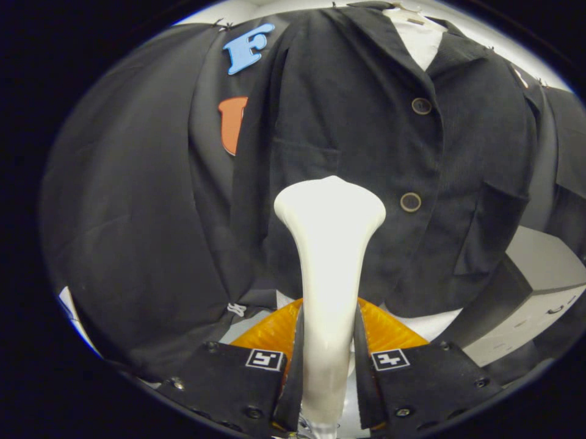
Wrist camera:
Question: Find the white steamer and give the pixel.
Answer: column 330, row 244

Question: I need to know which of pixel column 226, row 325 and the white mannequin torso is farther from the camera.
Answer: I can't see the white mannequin torso here.

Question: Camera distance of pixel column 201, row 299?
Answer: That's 38.9 in.

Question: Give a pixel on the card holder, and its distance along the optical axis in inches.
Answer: I can't spot any card holder.

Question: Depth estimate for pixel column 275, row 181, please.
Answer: It's about 8.1 in away.

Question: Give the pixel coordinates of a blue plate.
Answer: I don't see the blue plate anywhere in the frame.

